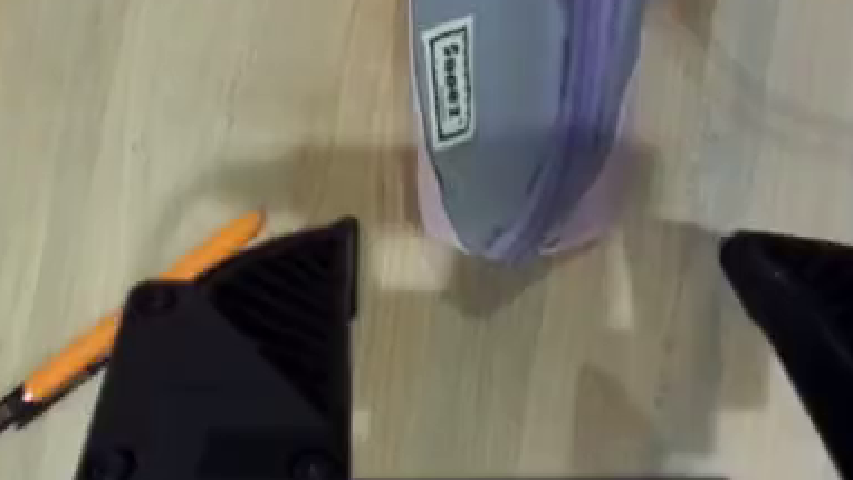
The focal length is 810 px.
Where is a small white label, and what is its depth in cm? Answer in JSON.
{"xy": [449, 36], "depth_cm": 25.9}
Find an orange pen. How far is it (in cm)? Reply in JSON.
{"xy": [74, 367], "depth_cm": 31.5}
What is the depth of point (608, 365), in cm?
30.4
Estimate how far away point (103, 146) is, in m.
0.327
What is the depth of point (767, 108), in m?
0.305
